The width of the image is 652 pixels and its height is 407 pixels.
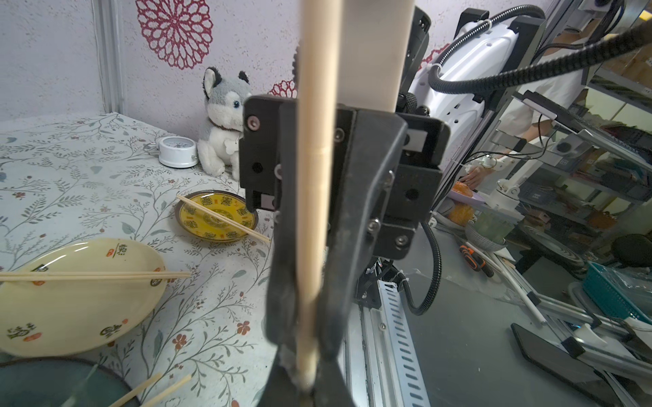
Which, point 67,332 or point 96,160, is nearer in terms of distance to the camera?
point 67,332

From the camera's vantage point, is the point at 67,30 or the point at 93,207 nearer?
the point at 93,207

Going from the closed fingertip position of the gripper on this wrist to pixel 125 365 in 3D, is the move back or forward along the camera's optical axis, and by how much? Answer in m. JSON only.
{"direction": "forward", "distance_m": 0.137}

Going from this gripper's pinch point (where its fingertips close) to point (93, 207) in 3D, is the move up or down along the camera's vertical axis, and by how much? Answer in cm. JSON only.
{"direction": "up", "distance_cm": 4.1}

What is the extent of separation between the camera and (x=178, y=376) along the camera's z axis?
0.783 feet

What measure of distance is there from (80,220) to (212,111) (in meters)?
0.308

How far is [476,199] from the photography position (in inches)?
30.22

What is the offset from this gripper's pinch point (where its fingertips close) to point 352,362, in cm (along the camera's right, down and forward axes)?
(5.8, 15.7, 21.7)

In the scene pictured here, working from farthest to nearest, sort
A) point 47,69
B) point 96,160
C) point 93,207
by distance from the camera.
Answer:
point 47,69, point 96,160, point 93,207

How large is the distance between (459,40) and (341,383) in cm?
36.0

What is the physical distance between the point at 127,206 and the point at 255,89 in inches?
17.19

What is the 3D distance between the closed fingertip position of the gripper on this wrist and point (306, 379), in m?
0.031

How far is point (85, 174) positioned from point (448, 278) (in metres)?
0.793

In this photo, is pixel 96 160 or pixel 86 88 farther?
pixel 86 88

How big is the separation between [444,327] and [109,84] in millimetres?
1050

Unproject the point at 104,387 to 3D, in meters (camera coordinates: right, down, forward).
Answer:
(-0.189, 0.161, 0.209)

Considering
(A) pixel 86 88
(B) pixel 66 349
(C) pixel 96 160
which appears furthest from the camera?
(A) pixel 86 88

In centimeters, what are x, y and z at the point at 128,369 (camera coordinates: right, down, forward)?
(-18.3, 16.0, 23.1)

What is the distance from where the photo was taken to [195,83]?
0.680 m

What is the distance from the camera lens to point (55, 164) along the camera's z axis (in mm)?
434

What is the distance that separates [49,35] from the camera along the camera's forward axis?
1.743 feet

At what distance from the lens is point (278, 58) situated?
2.035 ft

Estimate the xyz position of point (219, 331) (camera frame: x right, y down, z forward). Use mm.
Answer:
(-114, 154, 287)

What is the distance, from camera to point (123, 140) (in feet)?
1.890

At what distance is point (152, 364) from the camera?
24.1cm

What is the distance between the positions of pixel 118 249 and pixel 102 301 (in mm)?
75

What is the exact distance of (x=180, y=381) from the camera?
235mm
